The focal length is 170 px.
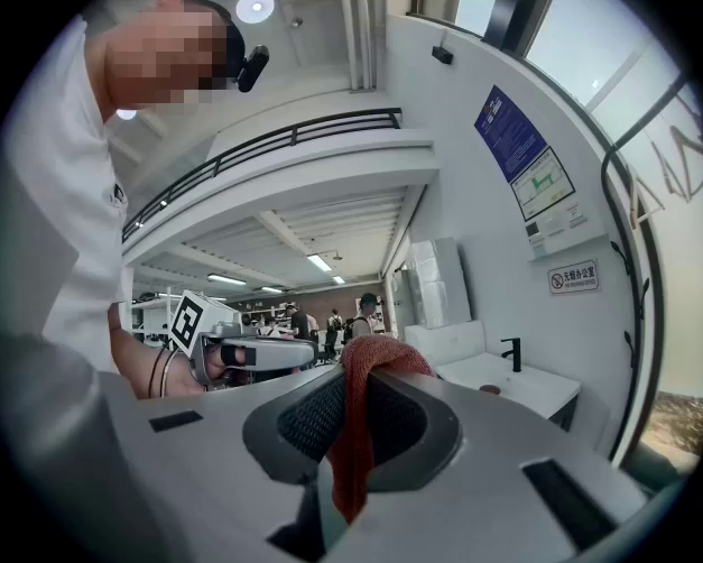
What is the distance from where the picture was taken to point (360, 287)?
482.0cm

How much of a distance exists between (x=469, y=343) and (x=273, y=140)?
9.905 feet

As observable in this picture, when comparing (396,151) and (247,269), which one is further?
(247,269)

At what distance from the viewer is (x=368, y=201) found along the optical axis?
7.273 ft

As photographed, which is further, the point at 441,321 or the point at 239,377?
the point at 441,321

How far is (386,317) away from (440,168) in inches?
154.27

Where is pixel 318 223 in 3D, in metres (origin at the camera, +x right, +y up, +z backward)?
(-0.529, 0.936, -2.648)

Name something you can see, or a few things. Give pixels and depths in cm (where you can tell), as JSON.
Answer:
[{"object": "bowl", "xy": [489, 388]}, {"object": "cloth", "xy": [358, 434], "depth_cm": 8.9}]

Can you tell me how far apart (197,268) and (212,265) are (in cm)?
72.0

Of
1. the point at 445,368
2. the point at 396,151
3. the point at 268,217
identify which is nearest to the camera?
the point at 445,368

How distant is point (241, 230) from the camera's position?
2421 mm

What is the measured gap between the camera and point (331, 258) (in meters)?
3.525

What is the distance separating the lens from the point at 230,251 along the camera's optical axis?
3057 millimetres

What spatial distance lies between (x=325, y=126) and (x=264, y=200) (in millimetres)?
1222

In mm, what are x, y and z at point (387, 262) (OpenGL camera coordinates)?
(945, 489, -4400)

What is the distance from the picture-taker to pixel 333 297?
4.831 metres

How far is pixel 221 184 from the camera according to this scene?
1.433 meters

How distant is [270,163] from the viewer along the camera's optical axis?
4.548 ft
